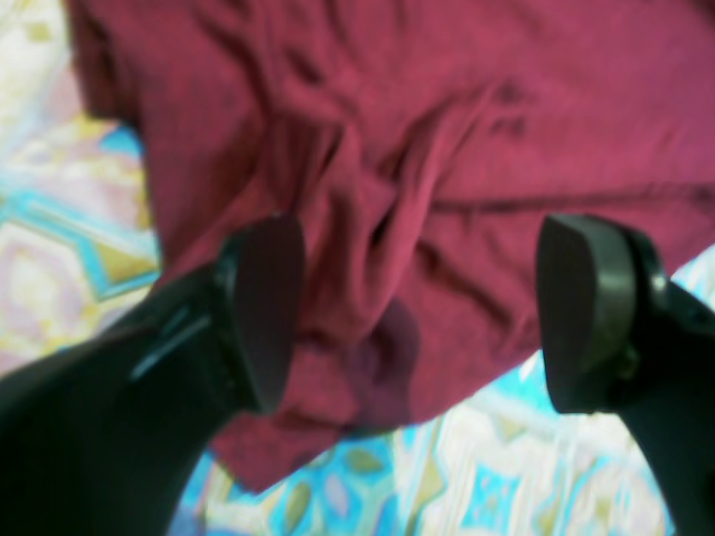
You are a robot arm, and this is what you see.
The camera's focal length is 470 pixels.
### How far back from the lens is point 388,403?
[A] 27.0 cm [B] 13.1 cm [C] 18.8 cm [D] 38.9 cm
C

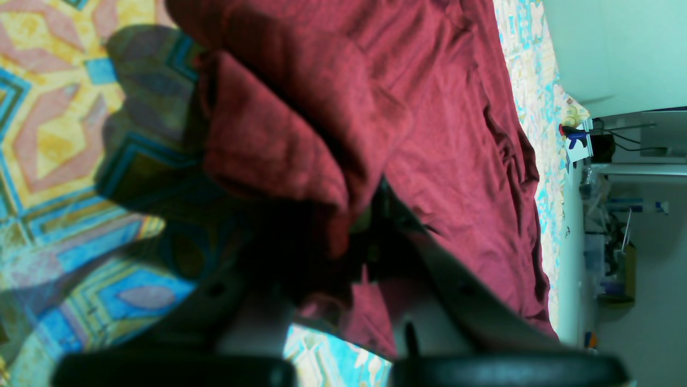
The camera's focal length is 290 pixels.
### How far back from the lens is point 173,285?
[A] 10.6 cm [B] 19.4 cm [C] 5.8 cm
A

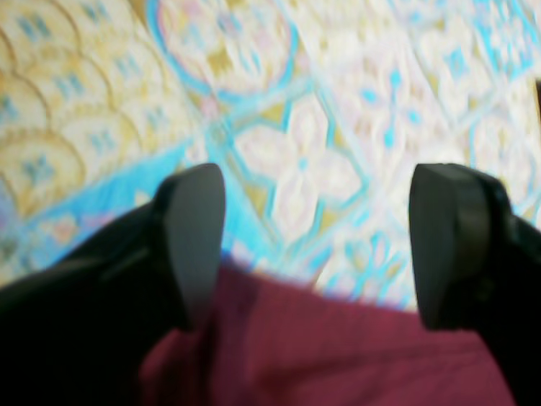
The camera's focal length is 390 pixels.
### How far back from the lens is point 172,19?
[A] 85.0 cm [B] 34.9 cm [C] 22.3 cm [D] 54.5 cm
C

